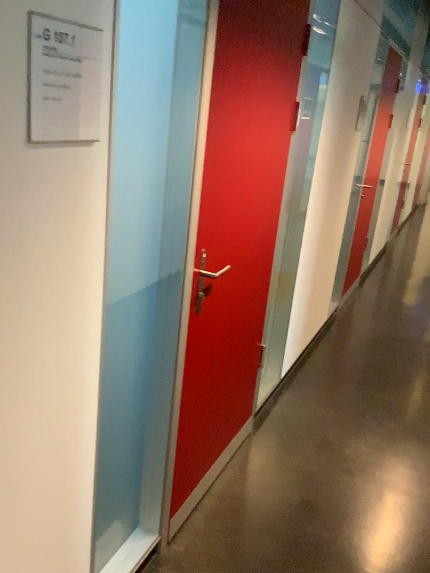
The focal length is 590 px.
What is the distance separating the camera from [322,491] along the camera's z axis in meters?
2.63

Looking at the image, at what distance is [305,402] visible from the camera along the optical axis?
344cm

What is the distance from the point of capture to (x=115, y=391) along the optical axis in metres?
1.83

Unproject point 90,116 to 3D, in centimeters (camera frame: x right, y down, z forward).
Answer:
(-25, -34, 119)

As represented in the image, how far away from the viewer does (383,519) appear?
2.48 m

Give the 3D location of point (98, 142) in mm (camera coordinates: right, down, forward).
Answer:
(-241, -299, 1232)

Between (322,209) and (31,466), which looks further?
(322,209)

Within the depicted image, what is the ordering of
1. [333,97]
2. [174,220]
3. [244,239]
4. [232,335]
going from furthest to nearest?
[333,97] > [232,335] > [244,239] > [174,220]

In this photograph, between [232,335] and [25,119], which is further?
[232,335]

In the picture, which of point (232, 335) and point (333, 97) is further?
point (333, 97)

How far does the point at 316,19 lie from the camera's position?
103 inches

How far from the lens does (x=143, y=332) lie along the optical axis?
72.6 inches

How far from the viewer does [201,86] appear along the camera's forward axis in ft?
5.58

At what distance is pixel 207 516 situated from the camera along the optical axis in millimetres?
2382

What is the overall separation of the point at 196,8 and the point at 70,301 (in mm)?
901

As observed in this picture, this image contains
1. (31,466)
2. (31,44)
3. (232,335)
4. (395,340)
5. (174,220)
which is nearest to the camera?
(31,44)

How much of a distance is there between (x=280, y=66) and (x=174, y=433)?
143 centimetres

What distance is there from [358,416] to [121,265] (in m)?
2.15

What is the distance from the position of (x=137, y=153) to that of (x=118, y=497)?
1112 mm

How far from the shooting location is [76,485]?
1.48 m

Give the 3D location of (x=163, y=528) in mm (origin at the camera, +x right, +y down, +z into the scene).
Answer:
(-194, 900, 2183)

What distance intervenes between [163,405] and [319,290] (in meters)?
2.41

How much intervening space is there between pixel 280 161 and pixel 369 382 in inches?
74.4
